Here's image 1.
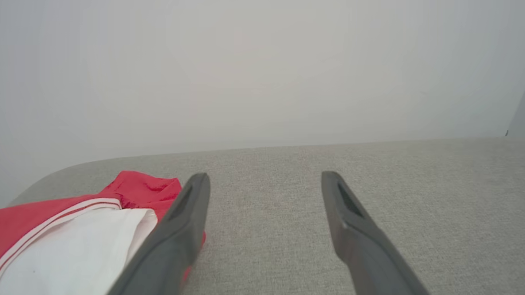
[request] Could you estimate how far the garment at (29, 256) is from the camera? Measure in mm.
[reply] Depth: 212 mm.
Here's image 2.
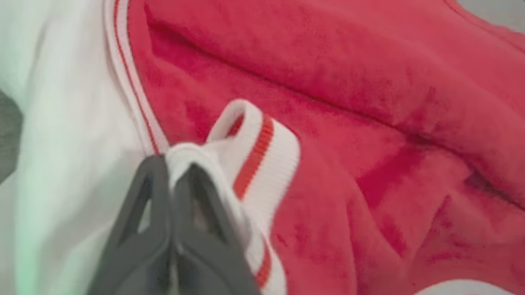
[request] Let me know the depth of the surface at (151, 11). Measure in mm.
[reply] Roughly 158 mm.
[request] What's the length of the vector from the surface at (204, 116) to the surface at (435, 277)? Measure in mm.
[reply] About 121 mm apart.
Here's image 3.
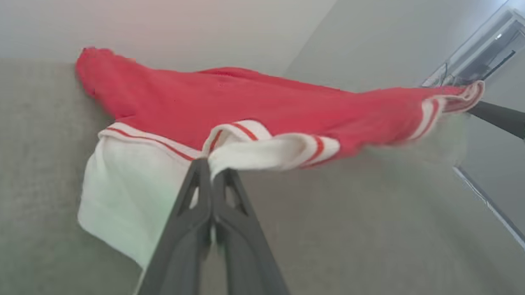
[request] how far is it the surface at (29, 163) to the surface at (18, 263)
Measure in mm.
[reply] Estimated: 69 mm.
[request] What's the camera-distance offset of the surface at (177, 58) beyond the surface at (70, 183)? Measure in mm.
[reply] That's about 312 mm.
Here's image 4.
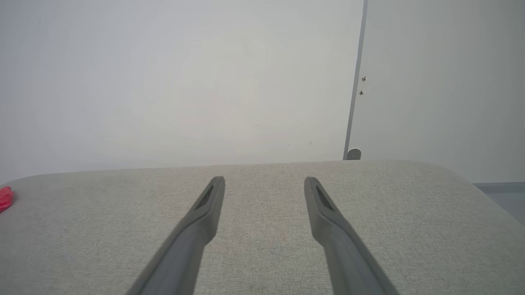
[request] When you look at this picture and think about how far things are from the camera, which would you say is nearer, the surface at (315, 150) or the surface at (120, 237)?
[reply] The surface at (120, 237) is nearer the lens.
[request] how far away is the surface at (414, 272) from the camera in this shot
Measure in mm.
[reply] The camera is 206 mm from the surface at (414, 272).
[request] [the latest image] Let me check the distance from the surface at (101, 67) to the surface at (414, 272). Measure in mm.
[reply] It comes to 746 mm.
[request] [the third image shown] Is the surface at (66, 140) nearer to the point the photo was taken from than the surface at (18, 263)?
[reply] no
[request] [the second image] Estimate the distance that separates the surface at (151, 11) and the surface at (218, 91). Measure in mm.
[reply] Looks like 36 mm.
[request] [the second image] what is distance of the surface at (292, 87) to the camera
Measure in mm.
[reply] Its depth is about 191 mm.
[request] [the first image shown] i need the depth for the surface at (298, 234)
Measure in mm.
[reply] Around 273 mm.
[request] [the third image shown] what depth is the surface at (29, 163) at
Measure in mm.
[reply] Close to 192 mm.
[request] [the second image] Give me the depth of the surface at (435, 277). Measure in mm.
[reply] Its depth is about 214 mm.
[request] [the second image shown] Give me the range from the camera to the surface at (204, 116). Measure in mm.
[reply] Depth: 156 mm.
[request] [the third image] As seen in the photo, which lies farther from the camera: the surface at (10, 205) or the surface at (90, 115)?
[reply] The farther one is the surface at (90, 115).
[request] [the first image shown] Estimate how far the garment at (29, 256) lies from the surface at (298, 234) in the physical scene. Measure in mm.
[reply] It's about 217 mm.
